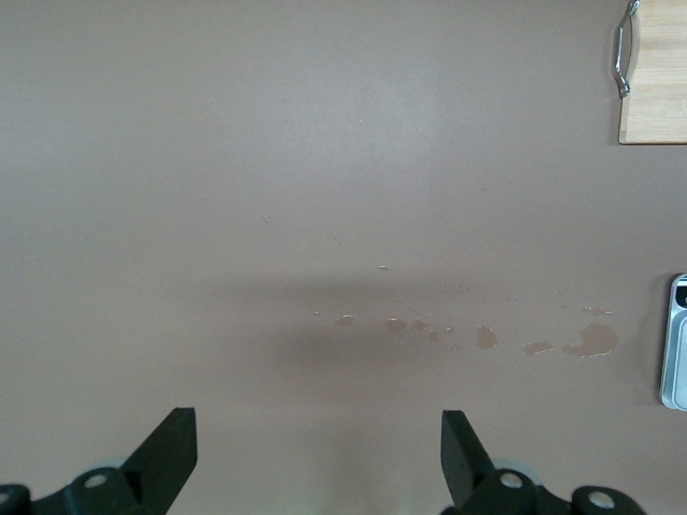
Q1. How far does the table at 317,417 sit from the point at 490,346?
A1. Around 28.5 cm

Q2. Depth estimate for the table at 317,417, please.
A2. Around 64.2 cm

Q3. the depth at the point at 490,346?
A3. Around 61.6 cm

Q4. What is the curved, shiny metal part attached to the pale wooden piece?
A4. It is a handle.

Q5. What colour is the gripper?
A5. The gripper is black.

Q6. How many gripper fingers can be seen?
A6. Two gripper fingers can be seen.

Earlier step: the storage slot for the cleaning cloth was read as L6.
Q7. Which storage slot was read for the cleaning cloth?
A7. Slot L6

